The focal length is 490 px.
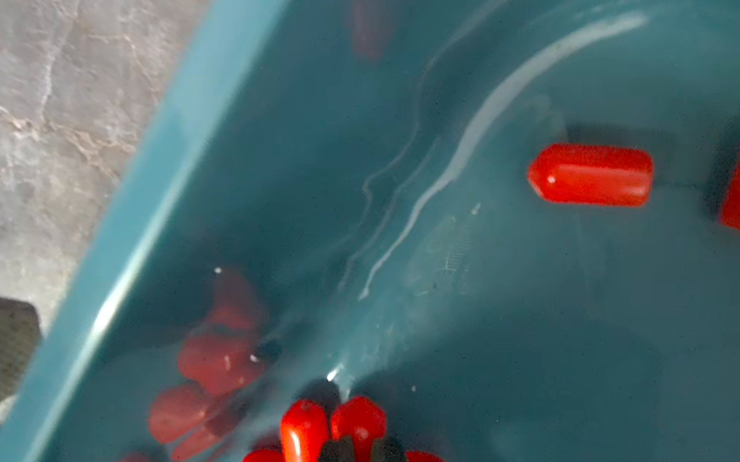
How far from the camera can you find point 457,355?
0.10m

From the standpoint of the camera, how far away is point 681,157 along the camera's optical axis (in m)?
0.09

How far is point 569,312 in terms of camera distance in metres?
0.09

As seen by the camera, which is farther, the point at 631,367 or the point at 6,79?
the point at 6,79

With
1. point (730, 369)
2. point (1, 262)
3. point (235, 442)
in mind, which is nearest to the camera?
point (730, 369)

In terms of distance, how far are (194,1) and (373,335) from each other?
7.9cm

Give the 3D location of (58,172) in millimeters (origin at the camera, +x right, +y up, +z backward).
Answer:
(-80, 14, -122)

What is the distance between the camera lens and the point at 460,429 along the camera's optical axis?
0.10 m

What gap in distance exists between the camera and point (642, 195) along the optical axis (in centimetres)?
8.3

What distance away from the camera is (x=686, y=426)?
0.09m

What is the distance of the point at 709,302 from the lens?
0.288ft

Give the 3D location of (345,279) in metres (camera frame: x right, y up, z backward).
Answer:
(-0.005, -0.009, -0.100)

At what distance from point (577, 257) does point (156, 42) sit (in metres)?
0.10

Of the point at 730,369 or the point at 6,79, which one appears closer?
the point at 730,369

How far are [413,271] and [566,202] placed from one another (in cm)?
3.1

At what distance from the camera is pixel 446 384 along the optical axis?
3.99 inches

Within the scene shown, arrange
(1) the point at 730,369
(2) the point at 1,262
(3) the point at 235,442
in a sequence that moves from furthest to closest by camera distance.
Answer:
(2) the point at 1,262, (3) the point at 235,442, (1) the point at 730,369

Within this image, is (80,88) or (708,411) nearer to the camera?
(708,411)

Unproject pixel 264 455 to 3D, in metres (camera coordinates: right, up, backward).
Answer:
(-0.024, -0.046, -0.110)

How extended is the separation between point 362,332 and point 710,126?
2.85 inches

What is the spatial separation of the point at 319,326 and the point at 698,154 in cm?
7.5

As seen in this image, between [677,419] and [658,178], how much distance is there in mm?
40

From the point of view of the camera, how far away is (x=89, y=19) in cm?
11.3
